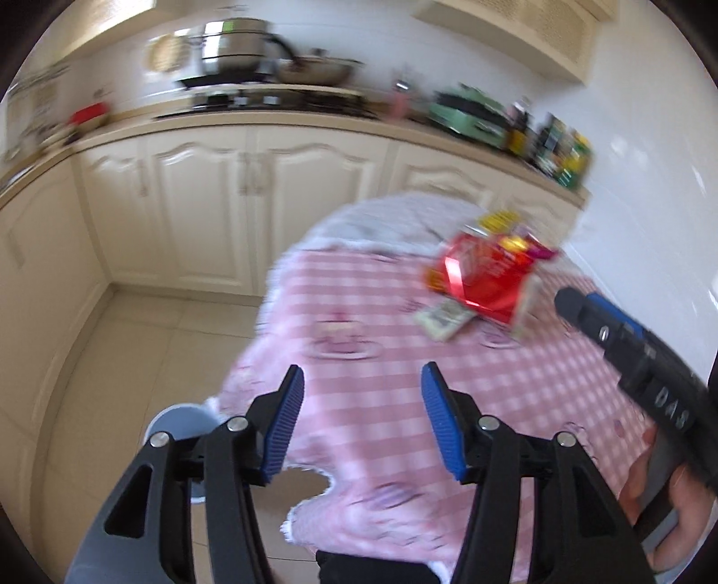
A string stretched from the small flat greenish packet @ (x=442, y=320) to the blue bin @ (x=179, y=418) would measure 67 cm.
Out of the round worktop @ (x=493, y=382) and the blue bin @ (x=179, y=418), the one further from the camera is the blue bin.
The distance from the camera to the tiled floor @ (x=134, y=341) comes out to 87 cm.
